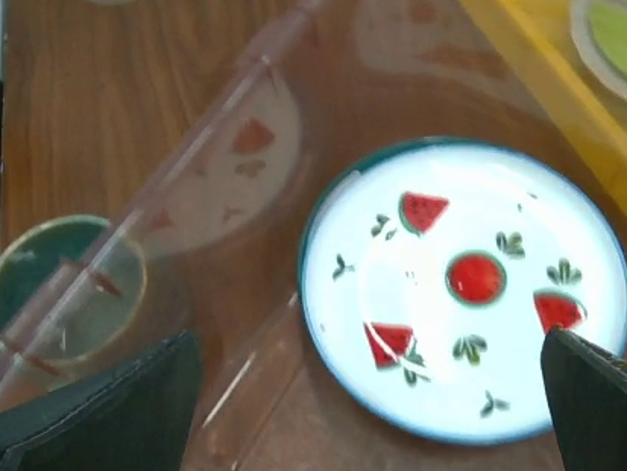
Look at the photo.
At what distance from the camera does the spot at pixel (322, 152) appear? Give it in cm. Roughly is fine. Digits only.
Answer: 42
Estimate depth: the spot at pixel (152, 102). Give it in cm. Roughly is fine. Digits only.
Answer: 52
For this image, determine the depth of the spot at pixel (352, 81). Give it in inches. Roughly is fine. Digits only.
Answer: 15
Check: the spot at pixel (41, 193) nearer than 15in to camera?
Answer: No
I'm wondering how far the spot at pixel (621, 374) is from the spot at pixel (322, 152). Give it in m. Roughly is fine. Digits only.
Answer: 0.33
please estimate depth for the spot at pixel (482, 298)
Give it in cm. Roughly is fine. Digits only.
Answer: 37
